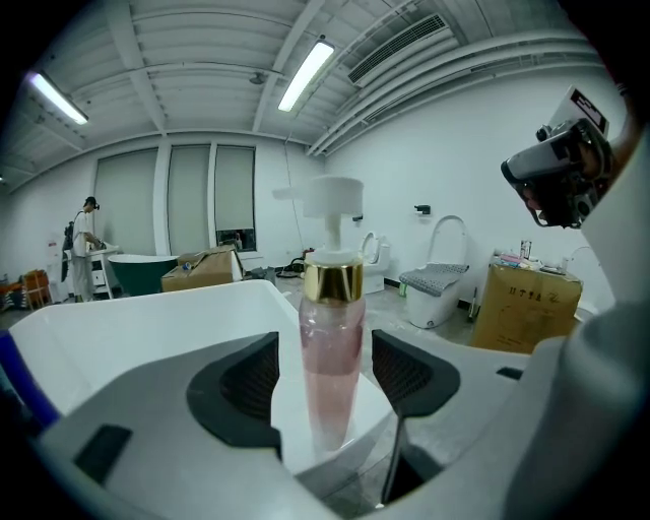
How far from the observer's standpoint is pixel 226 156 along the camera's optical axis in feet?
7.799

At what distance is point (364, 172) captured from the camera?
241.0 centimetres

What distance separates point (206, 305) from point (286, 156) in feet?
11.038

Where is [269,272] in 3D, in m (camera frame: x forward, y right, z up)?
(1.989, -0.761, -0.187)

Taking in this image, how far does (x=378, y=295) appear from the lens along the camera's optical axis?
1.961 meters

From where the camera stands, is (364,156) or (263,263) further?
(263,263)

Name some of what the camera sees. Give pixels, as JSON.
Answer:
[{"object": "clear pink pump bottle", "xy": [331, 355]}, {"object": "white bathtub", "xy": [153, 316]}]

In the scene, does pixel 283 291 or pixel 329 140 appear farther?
pixel 329 140

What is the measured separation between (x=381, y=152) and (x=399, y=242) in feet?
4.719

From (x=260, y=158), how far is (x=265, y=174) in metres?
0.348

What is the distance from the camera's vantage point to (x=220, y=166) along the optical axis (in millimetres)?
2361

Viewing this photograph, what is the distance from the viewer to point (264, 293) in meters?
0.644

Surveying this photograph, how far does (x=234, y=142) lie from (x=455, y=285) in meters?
4.044

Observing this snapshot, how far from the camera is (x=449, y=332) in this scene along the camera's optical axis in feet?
3.497

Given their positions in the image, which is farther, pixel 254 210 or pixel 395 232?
pixel 254 210

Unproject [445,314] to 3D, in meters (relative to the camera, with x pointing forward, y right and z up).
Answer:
(1.142, 1.075, -0.503)

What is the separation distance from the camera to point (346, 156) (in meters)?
2.689

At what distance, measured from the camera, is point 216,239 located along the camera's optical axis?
2.577 meters
